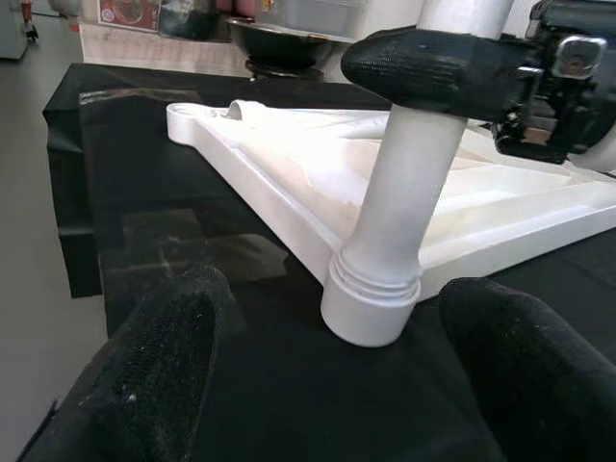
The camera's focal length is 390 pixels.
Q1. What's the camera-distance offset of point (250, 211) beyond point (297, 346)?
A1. Point (250, 211) is farther by 11.3 cm.

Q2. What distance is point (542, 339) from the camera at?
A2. Point (542, 339) sits about 6.9 cm away.

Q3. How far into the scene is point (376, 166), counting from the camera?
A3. Close to 17.7 cm.

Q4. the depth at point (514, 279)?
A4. I'd say 29.1 cm.

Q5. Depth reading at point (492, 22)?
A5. Roughly 13.0 cm from the viewpoint.

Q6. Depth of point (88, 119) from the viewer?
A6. Maybe 42.0 cm.

